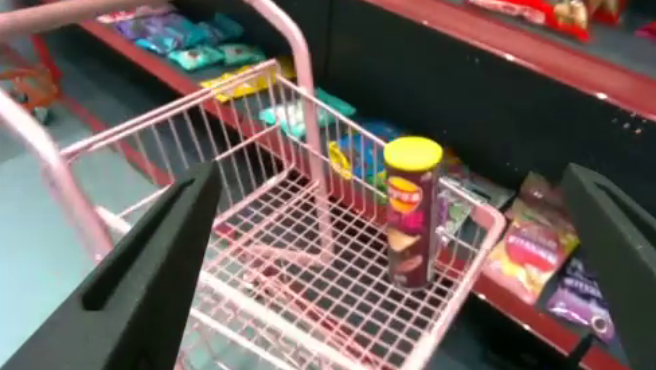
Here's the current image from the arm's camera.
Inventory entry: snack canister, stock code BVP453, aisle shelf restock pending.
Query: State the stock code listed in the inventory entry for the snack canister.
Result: The stock code listed is BVP453.
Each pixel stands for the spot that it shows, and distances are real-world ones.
Query: Compute the norm of the vector from the spot at [635, 41] to the spot at [179, 58]. Use a full sentence.
Result: The distance from the spot at [635, 41] to the spot at [179, 58] is 1.067 m.
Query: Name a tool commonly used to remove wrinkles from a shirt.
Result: A clothes iron
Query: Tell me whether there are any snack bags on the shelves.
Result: Yes, there are snack bags on the shelves.
Query: How far is the can at [410, 214] from me, looking through this camera? Use a full sentence.
Result: From the viewpoint of this photo, the can at [410, 214] is 0.528 m away.
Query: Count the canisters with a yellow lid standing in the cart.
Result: There is one canister with a yellow lid in the cart.
Query: How far from the spot at [494, 160] is the can at [410, 214]? Use a full sentence.
Result: The direct distance between the can at [410, 214] and the spot at [494, 160] works out to 0.531 m.
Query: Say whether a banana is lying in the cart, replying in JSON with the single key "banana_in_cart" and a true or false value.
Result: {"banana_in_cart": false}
